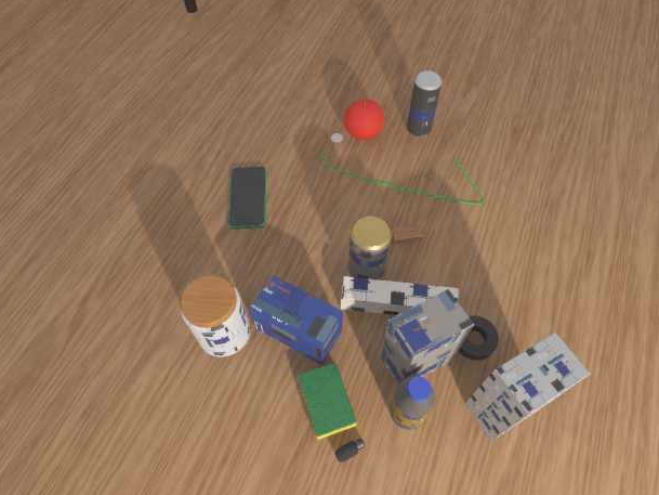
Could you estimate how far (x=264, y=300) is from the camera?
2.566 feet

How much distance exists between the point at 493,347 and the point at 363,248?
0.263m

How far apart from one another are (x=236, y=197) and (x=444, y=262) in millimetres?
411

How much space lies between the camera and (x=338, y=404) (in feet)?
2.472

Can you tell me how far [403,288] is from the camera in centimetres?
83.3

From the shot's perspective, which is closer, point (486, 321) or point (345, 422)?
point (345, 422)

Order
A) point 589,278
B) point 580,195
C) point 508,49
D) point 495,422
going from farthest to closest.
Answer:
point 508,49 → point 580,195 → point 589,278 → point 495,422

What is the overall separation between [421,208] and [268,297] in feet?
1.185

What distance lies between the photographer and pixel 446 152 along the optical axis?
1042 millimetres

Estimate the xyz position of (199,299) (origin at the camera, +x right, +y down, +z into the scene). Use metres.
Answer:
(-0.187, 0.075, 0.727)

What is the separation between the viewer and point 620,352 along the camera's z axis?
2.683 feet

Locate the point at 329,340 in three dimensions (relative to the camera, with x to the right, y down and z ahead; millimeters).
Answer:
(0, 143, 777)

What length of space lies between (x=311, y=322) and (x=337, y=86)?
61.7 cm

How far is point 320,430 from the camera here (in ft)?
2.410

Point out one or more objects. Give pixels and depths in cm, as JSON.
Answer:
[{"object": "phone", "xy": [248, 197], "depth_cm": 97.5}, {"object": "sponge", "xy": [327, 400], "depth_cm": 75.7}, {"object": "box", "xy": [297, 318], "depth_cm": 76.6}, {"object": "plug", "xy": [348, 450], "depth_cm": 72.6}]

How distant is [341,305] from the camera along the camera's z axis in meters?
0.849

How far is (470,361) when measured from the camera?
31.98 inches

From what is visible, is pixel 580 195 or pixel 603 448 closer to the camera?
pixel 603 448
